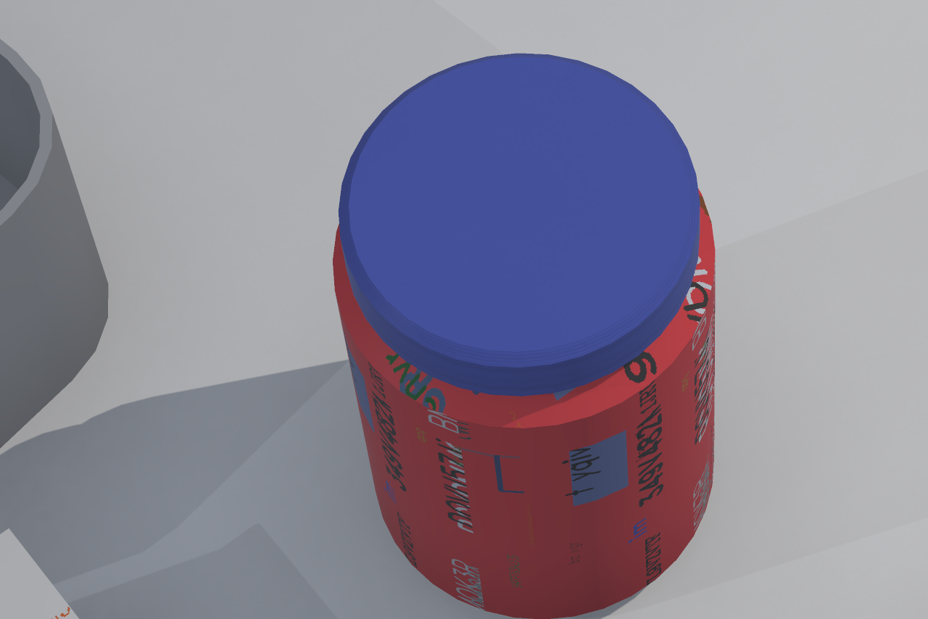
**what is distance of the jar located at (531,332) to the camera
Tell me briefly.**
That's 58.0cm.

**How far from the camera would you say the spot at (30,72) is? Tell me briefly.**
Roughly 66.1cm from the viewpoint.

**Checking: how far is the spot at (329,249) from my camera right now? Tell me briefly.**
71.9cm or so.

